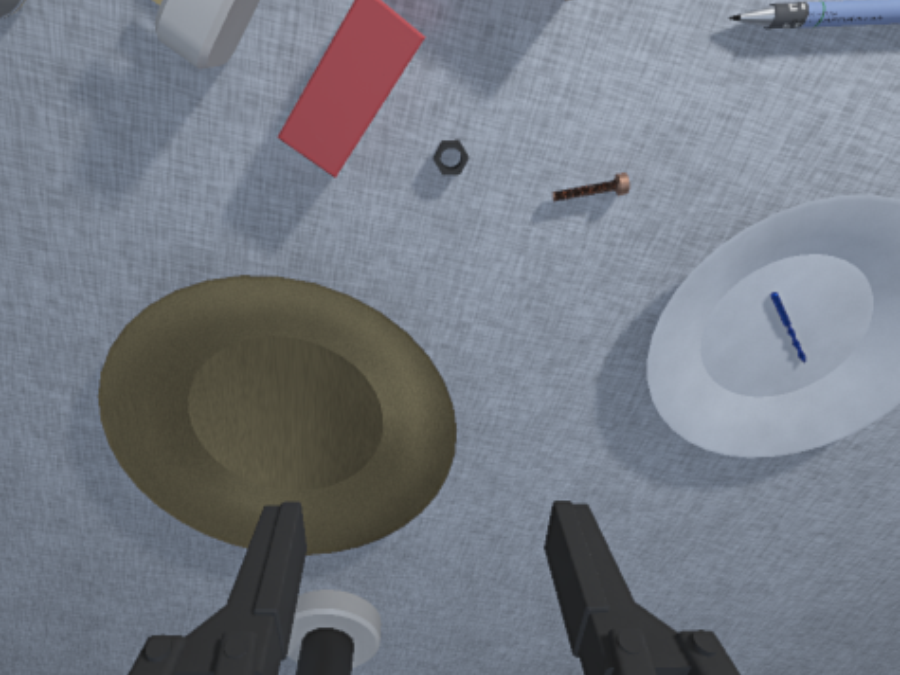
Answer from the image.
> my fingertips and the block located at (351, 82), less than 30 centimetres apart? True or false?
true
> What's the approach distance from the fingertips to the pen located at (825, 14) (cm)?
17.8
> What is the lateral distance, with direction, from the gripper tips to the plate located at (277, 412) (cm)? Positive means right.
-9.2
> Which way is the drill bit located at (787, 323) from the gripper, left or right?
right
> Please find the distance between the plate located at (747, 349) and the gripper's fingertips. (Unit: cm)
28.3
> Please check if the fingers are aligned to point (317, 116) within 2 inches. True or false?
false
